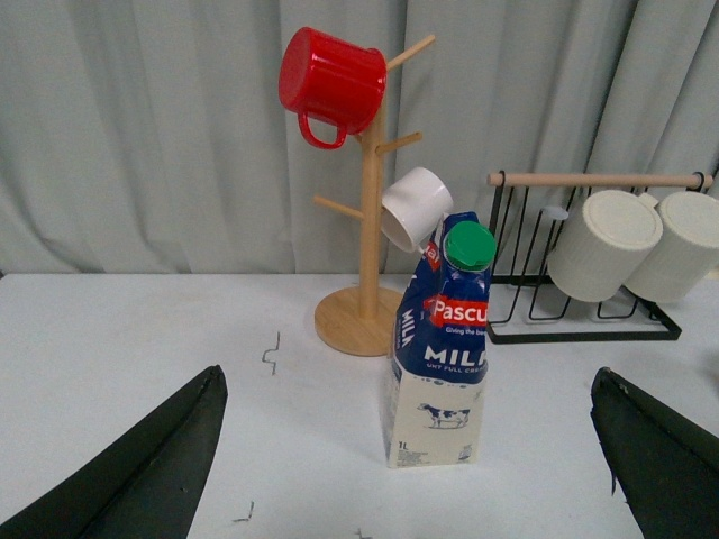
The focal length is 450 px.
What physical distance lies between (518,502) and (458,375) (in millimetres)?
136

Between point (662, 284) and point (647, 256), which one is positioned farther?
point (662, 284)

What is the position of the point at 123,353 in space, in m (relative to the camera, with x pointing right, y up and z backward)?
(-0.260, -0.084, -0.489)

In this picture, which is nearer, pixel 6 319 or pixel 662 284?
pixel 662 284

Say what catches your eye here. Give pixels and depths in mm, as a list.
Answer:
- milk [440, 348]: 288 mm

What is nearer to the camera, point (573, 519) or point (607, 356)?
point (573, 519)

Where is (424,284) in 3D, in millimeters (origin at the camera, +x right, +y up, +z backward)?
(51, -6, -354)

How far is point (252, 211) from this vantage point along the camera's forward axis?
558 millimetres

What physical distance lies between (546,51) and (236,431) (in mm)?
494

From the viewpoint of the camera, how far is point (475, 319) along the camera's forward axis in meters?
0.278

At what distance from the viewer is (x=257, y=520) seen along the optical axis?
0.333 metres

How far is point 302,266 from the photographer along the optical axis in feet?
2.036

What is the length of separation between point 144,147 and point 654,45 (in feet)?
1.836

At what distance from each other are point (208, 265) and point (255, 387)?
23.4cm

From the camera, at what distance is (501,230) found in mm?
555

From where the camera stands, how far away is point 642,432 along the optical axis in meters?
0.083

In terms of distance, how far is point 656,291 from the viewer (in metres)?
0.479

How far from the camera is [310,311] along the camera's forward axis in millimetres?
560
